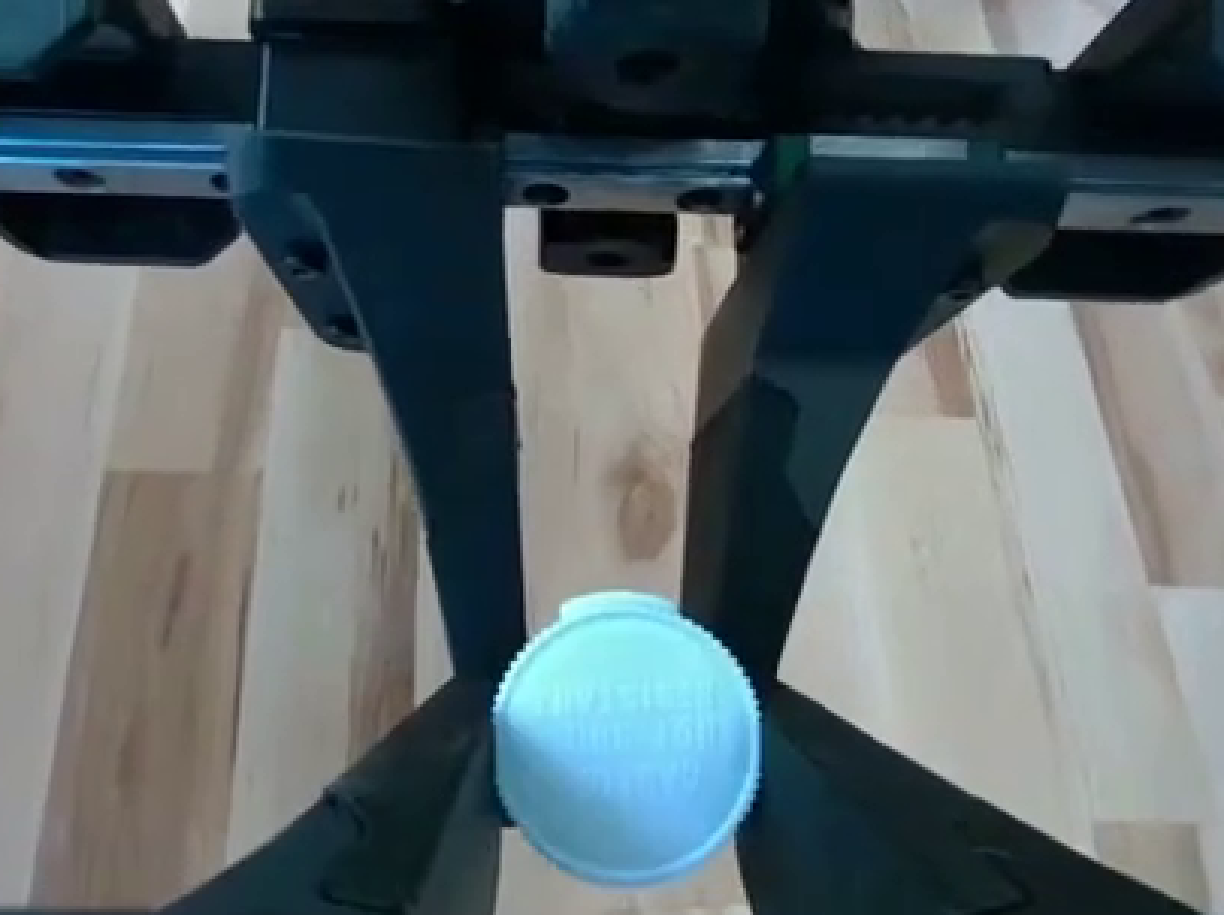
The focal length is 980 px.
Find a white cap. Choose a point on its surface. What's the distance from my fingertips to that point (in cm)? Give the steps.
Where the fingertips would meet: pixel (633, 722), depth ≈ 11.0 cm
White cap: pixel (624, 741), depth ≈ 9.1 cm
Ahead = object depth - fingertip depth = 9.1 - 11.0 = -1.9 cm
Right of the fingertips ≈ -0.3 cm
Down from the fingertips ≈ -0.2 cm
Total distance = √(ahead² + right² + down²) = √((-1.9)² + (-0.3)² + (-0.2)²) = 1.9 cm
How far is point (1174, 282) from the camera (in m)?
0.138
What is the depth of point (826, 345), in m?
0.121
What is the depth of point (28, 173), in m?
0.125
